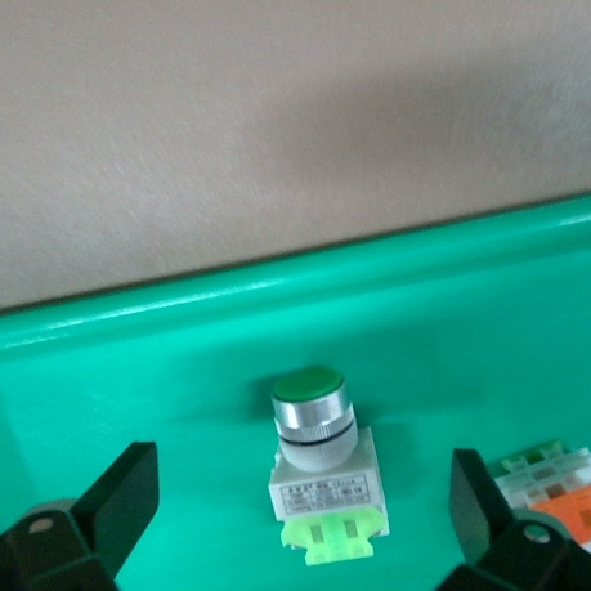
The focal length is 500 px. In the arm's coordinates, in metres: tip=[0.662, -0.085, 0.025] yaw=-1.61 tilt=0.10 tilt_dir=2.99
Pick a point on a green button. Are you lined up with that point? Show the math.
Green button: pixel (310, 384)
Going straight down, the gripper lands at: (305, 474)
Offset right in the picture ≈ 0.002 m
Offset up in the picture ≈ 0.026 m
Picture right, in the arm's axes = (cos(yaw), sin(yaw)) = (cos(-1.61), sin(-1.61)) = (-0.039, -0.999)
Picture up, in the arm's axes = (-sin(yaw), cos(yaw)) = (0.999, -0.039)
Move = offset right · picture right + offset up · picture up = 0.002 · (-0.039, -0.999) + 0.026 · (0.999, -0.039) = (0.026, -0.003) m
Goal = tip + move = (0.662, -0.085) + (0.026, -0.003) = (0.688, -0.088) m
Length of the move = √(0.026² + (-0.003)²) = 0.026 m
Lined up (within 0.02 m)? 0.026 ≥ 0.02, so no
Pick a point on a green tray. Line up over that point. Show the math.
Green tray: pixel (580, 321)
Going straight down, the gripper lands at: (305, 474)
Offset right in the picture ≈ 0.100 m
Offset up in the picture ≈ 0.044 m
Picture right, in the arm's axes = (cos(yaw), sin(yaw)) = (cos(-1.61), sin(-1.61)) = (-0.039, -0.999)
Picture up, in the arm's axes = (-sin(yaw), cos(yaw)) = (0.999, -0.039)
Move = offset right · picture right + offset up · picture up = 0.100 · (-0.039, -0.999) + 0.044 · (0.999, -0.039) = (0.040, -0.102) m
Goal = tip + move = (0.662, -0.085) + (0.040, -0.102) = (0.702, -0.187) m
Length of the move = √(0.040² + (-0.102)²) = 0.110 m
Lined up already (within 0.02 m)? 0.110 ≥ 0.02, so no
